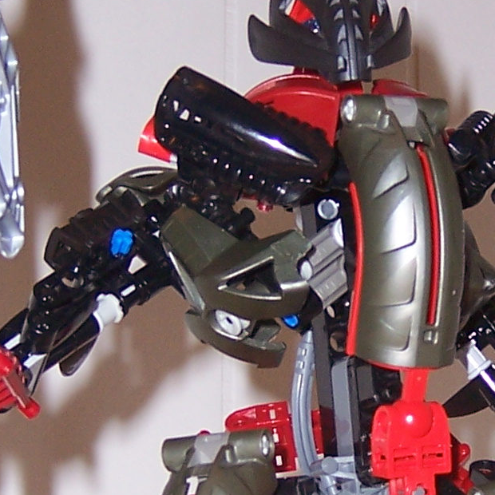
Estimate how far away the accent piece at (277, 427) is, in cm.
48.6
